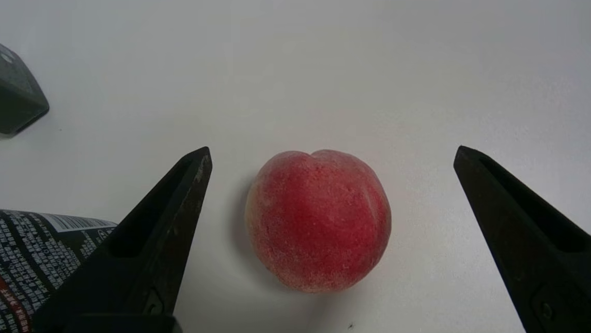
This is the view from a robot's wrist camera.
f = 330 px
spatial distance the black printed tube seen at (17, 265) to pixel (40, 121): 17 cm
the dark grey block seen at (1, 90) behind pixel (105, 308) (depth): 16 cm
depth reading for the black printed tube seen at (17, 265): 12 cm
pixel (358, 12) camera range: 24 cm
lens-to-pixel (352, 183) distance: 15 cm
